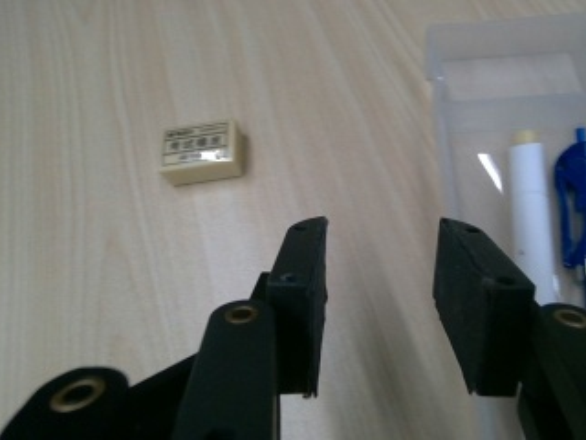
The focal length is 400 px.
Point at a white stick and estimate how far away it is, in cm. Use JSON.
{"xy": [530, 211], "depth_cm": 14.2}
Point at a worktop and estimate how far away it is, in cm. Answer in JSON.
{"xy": [63, 275], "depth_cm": 16.0}
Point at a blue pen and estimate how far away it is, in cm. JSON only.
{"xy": [581, 200], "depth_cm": 14.4}
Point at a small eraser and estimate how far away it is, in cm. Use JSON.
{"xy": [202, 153], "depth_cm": 16.3}
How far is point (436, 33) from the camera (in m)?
0.178
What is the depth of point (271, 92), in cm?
19.0
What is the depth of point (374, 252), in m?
0.154
